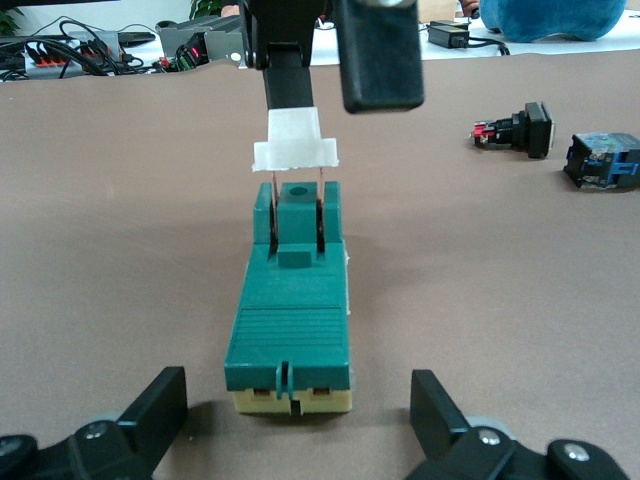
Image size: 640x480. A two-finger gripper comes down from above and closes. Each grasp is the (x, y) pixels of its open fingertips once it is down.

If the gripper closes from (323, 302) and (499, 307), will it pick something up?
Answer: No

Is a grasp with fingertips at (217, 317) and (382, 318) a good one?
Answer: Yes

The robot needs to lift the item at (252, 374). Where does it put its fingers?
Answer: [[228, 293], [370, 290]]

